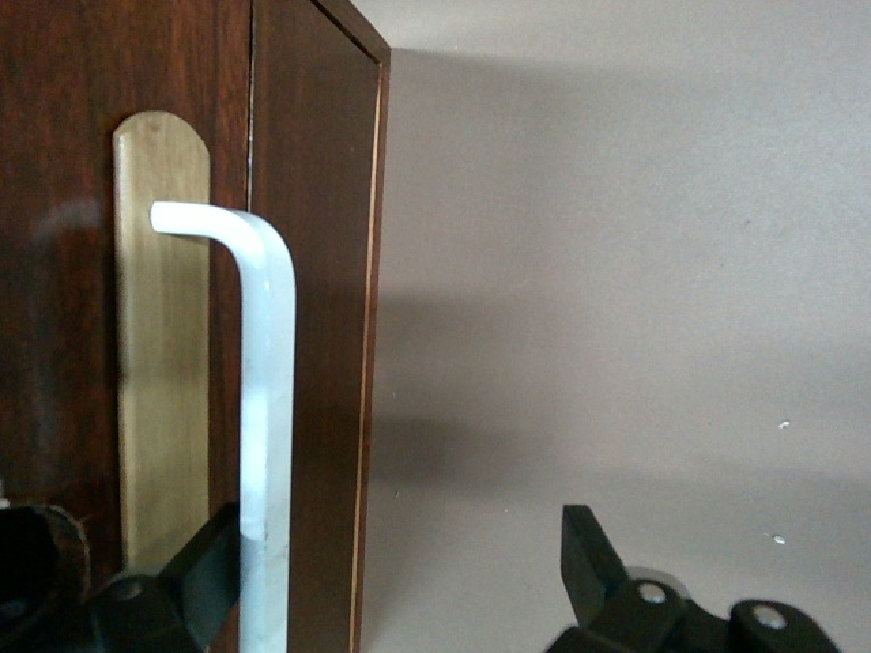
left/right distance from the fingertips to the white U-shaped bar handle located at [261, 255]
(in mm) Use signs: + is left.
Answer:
30
